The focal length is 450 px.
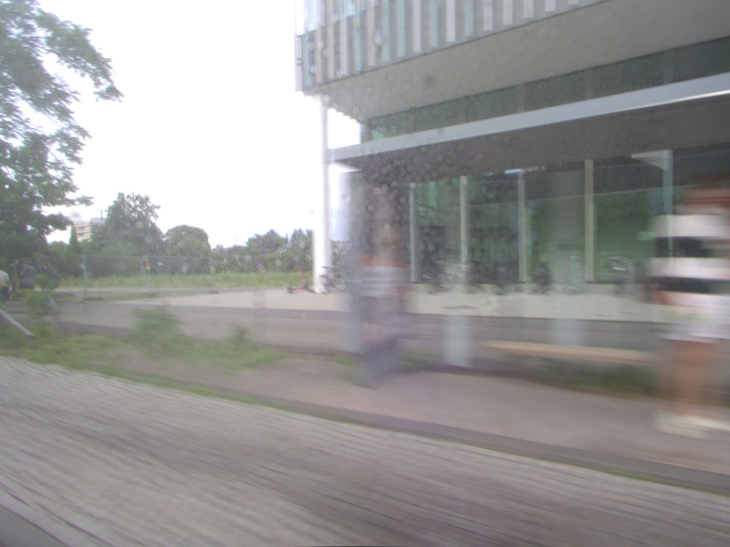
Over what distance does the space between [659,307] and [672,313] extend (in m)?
0.20

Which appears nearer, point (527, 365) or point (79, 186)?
point (527, 365)

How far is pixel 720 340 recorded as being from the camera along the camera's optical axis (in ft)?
11.5

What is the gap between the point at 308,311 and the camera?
1249 cm

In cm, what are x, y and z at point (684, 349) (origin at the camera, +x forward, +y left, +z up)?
(353, -246, -57)

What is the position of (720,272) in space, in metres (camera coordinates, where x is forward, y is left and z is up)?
(3.46, -2.66, 0.00)

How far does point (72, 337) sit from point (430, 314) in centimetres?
769

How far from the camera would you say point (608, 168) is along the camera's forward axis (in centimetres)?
483

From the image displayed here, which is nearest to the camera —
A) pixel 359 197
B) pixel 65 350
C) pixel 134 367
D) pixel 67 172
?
pixel 359 197

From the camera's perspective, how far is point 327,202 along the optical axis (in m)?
18.6

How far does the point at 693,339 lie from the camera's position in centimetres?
344

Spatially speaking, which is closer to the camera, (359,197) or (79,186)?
(359,197)

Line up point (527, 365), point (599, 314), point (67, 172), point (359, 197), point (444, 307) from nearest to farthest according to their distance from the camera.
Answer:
point (359, 197)
point (527, 365)
point (599, 314)
point (444, 307)
point (67, 172)

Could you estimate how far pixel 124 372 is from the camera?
238 inches

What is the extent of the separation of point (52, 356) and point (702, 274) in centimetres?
862

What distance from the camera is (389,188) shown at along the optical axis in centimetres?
540

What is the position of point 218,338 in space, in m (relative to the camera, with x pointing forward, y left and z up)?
(8.38, 2.77, -1.19)

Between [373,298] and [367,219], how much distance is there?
0.86 metres

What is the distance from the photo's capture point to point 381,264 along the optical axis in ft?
17.0

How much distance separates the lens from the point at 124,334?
907 cm

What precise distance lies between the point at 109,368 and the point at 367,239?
425 centimetres

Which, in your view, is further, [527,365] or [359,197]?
[527,365]

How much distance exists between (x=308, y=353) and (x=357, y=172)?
10.2 feet
